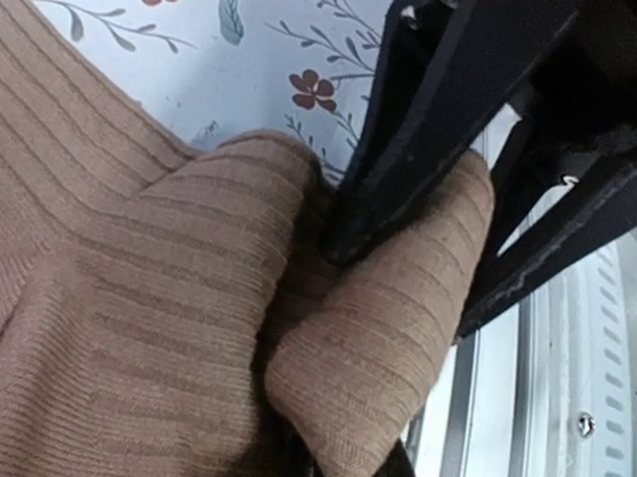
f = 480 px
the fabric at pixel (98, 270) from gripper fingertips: 6.2 cm.
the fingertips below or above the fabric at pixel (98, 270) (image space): Below.
